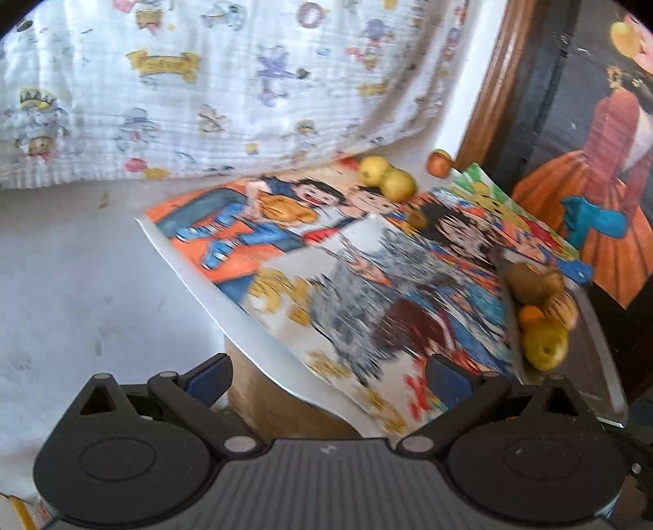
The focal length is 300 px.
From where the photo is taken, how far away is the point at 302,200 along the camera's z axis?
1.263 ft

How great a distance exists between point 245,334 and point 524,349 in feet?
0.836

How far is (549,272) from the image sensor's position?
1.145 ft

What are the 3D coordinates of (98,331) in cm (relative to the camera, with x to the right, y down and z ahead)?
(-30.9, 6.5, 31.7)

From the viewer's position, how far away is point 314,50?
0.273m

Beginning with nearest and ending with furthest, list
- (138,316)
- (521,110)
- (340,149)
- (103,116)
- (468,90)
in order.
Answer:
(103,116) < (138,316) < (340,149) < (468,90) < (521,110)

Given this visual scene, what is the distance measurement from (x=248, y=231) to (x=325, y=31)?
25.4cm

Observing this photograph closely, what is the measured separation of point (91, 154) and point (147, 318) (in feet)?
0.826

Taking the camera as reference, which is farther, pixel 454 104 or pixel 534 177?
pixel 534 177

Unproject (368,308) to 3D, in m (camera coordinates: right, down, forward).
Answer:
(0.033, 0.021, 0.253)

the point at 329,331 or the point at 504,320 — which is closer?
the point at 329,331

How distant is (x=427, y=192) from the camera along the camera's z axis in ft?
1.777

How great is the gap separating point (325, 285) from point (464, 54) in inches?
28.92

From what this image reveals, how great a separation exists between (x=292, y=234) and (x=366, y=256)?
0.269ft

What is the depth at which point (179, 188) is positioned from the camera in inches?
11.97

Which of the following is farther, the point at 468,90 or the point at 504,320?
the point at 468,90

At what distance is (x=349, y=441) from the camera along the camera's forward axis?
0.201 feet

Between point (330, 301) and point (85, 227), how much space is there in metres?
0.265

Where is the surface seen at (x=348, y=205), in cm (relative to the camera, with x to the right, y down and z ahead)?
(2.8, -10.8, 41.2)

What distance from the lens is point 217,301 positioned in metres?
0.225

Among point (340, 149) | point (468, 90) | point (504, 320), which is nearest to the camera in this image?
point (504, 320)

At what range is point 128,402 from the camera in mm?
67

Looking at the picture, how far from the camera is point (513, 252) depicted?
0.422 m
